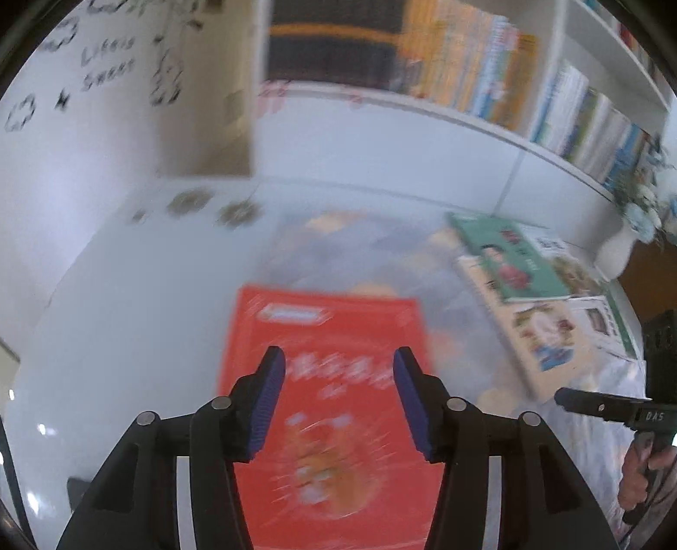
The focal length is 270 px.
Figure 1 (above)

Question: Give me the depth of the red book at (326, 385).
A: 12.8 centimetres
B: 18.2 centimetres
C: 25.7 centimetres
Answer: B

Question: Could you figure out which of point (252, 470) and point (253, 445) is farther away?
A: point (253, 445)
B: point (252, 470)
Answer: B

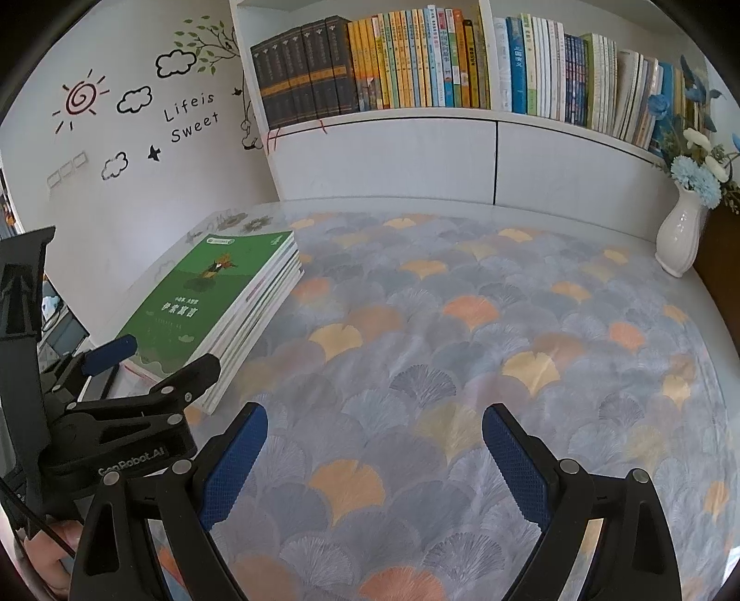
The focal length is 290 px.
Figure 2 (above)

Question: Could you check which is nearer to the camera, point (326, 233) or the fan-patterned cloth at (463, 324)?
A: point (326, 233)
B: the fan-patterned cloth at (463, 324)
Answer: B

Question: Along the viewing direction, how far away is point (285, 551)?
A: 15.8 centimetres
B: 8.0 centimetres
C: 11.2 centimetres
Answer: A

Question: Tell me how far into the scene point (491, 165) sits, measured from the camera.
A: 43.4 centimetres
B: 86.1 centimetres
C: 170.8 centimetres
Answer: A

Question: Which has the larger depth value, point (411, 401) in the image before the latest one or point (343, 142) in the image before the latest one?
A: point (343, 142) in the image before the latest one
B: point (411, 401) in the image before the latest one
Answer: A

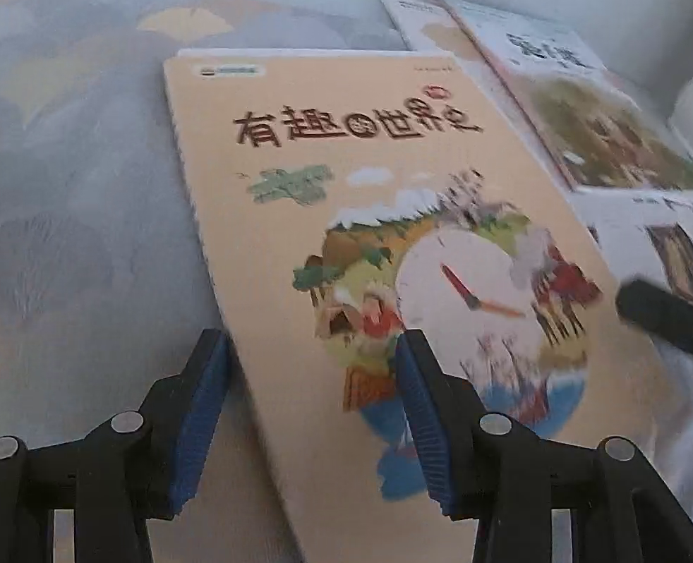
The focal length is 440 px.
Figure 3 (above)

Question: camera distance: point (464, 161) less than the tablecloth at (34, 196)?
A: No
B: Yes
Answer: A

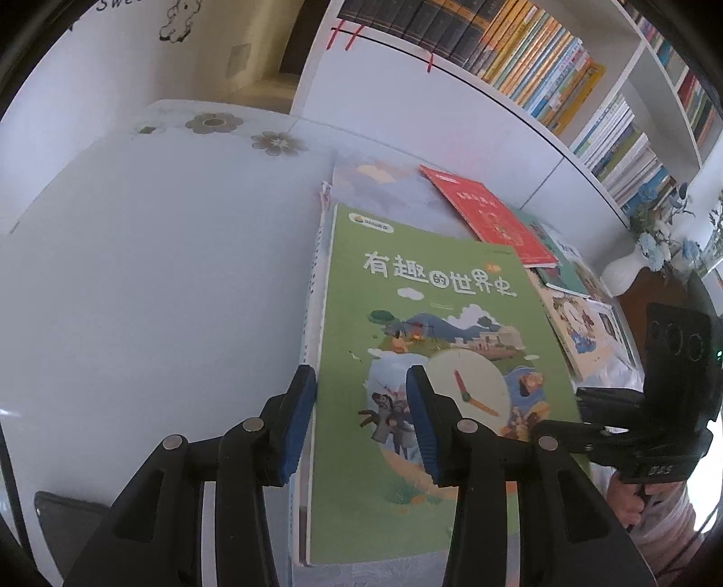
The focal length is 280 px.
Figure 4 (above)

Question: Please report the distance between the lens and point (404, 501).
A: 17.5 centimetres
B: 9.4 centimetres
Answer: B

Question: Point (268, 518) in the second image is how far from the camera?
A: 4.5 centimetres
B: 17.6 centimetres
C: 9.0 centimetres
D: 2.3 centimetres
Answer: B

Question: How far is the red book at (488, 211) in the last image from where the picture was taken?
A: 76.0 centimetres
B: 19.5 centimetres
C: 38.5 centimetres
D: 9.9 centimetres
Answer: C

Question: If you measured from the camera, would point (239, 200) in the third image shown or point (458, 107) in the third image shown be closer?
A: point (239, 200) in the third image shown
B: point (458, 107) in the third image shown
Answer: A

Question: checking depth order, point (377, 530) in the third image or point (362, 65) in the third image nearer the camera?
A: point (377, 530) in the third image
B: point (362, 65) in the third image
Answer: A

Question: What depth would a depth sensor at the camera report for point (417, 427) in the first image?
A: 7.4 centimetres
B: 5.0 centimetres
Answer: A

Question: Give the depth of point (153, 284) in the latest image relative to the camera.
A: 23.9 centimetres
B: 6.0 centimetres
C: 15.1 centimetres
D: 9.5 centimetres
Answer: C

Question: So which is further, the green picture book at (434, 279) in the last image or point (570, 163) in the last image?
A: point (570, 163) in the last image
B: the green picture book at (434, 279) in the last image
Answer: A

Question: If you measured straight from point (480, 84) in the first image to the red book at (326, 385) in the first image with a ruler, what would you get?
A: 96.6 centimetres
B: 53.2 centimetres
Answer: B

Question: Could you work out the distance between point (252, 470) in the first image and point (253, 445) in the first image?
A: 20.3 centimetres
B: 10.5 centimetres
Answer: B

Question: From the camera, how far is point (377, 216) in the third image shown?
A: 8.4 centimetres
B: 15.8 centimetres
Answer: B

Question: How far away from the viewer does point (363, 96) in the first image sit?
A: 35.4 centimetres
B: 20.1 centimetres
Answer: A

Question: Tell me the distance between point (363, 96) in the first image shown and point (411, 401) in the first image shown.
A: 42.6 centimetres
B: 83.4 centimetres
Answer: A

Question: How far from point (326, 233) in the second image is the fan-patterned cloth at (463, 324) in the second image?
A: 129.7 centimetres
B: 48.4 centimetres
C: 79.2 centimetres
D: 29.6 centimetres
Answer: D

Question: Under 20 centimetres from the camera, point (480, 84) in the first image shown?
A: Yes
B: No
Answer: B

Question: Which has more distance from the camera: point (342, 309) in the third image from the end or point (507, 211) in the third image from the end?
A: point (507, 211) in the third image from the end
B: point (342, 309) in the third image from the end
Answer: A

